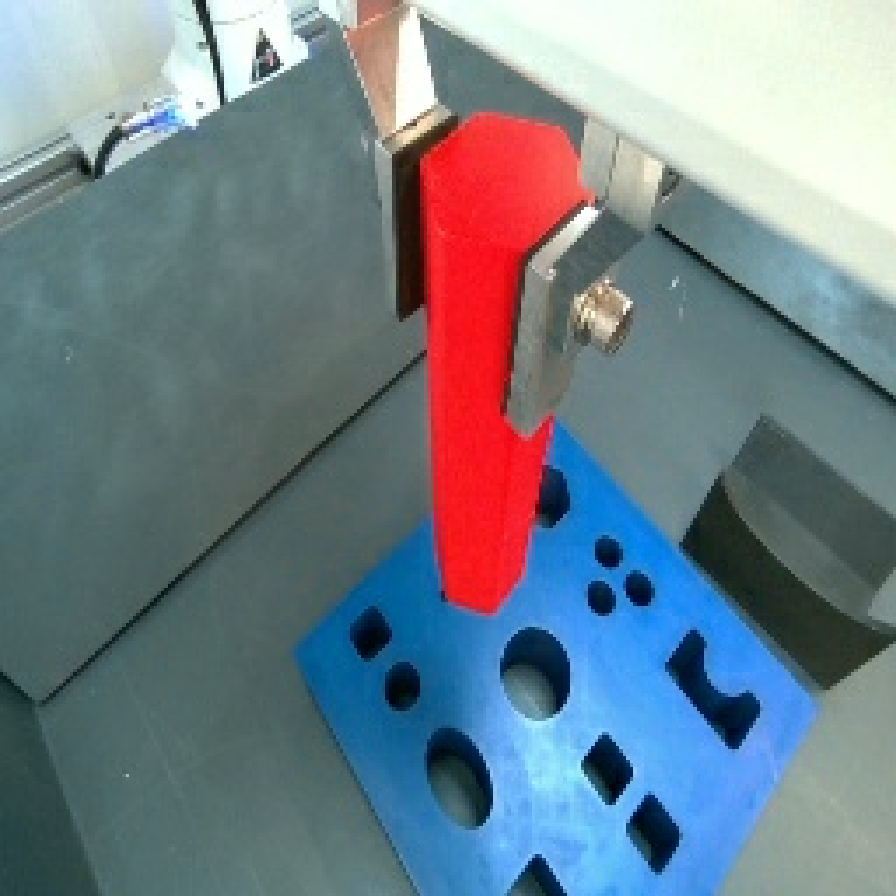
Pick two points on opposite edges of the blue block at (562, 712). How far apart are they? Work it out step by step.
Physical size ~ 22.7 cm
Edges: (403, 860), (703, 582)
Size in the image = sqrt((703 - 403)**2 + (860 - 582)**2) = 409 px
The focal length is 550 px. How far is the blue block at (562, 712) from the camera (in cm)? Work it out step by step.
Distance from the camera = focal length * physical size / size in the image = 550 * 22.7 / 409 = 30.5 cm
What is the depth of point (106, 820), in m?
0.343
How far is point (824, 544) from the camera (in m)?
0.416
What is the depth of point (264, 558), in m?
0.423
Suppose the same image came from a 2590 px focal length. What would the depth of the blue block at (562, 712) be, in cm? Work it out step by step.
Distance from the camera = focal length * physical size / size in the image = 2590 * 22.7 / 409 = 143.7 cm
